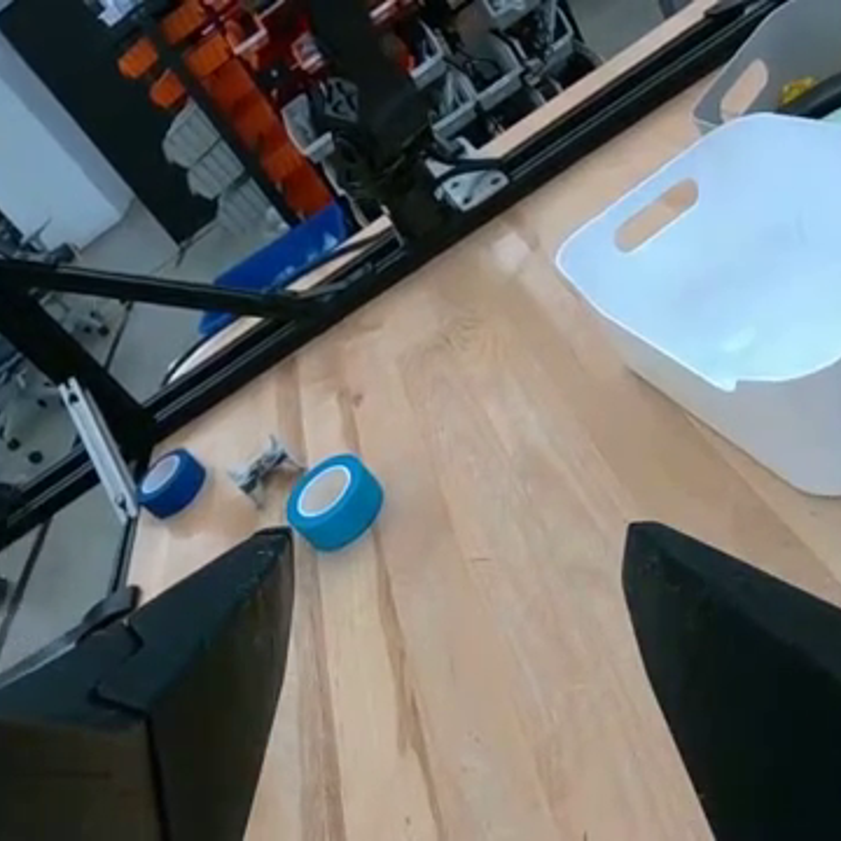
Measured only along the gripper's pointing direction, how far away from the fingertips is the blue tape roll near column 337, row 498? [metres] Return JSON. -> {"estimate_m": 0.337}
L/R offset to the white bin near column 830, row 311 from the tips? [metres] Return JSON. Use signs: + is right. -> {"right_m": 0.218}
what's the side-to-side gap from the fingers to the blue tape roll near column 337, row 498
[metres] Return JSON. Positive means right. -> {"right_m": -0.041}
Question for the scene: gripper goes 0.7 m ahead in its facing direction — is the white bin near column 830, row 311 still beyond it? Return JSON. -> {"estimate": false}
